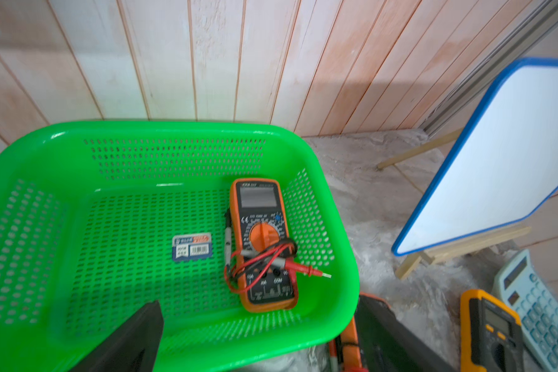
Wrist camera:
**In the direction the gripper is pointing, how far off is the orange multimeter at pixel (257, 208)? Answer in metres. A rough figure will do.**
0.20

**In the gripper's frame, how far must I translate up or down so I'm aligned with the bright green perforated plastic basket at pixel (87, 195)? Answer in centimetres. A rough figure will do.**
5 down

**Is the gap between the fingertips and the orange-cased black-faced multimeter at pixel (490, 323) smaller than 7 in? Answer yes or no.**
no

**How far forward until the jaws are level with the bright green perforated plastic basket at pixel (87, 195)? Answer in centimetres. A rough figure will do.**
20

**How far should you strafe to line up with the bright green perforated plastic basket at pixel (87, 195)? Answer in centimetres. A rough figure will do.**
25 left

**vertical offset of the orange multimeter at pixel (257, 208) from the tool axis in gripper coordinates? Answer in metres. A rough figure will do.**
0.07 down

